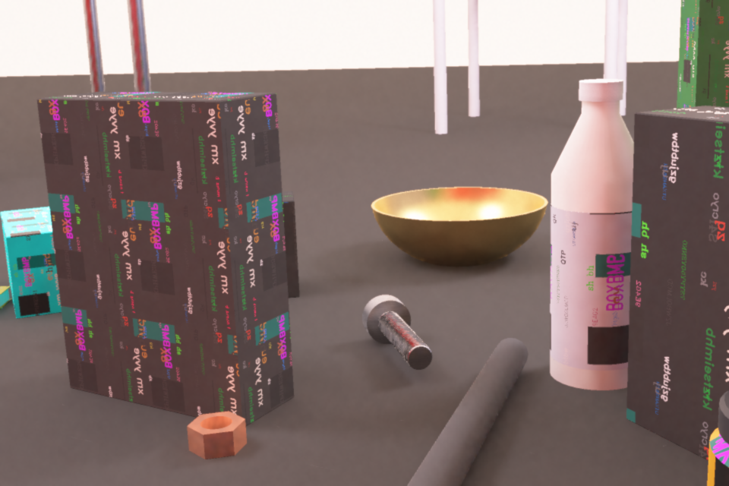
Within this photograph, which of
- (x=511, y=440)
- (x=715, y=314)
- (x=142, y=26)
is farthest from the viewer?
(x=142, y=26)

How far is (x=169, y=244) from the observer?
2.088 feet

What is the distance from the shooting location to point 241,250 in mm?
621

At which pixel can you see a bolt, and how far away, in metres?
(392, 327), 0.753 metres

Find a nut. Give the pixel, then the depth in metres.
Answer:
(216, 435), 0.593 metres

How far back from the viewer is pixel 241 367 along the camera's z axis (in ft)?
2.07

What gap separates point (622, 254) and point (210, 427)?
0.30 metres

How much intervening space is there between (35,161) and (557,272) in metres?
1.57

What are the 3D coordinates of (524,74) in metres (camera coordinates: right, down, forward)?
(0.715, -0.756, 4.255)

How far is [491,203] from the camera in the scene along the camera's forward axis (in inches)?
44.62

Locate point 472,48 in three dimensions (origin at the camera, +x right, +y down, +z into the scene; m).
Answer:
(0.286, -0.513, 2.513)

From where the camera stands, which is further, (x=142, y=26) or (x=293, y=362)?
(x=142, y=26)

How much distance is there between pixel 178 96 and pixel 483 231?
424 mm

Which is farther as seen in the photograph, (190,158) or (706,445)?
(190,158)

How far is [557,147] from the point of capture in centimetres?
190.4

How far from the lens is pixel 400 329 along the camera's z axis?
0.74 m

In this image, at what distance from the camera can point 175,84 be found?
448.1 centimetres

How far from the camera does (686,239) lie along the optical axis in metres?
0.56

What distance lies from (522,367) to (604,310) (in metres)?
0.08
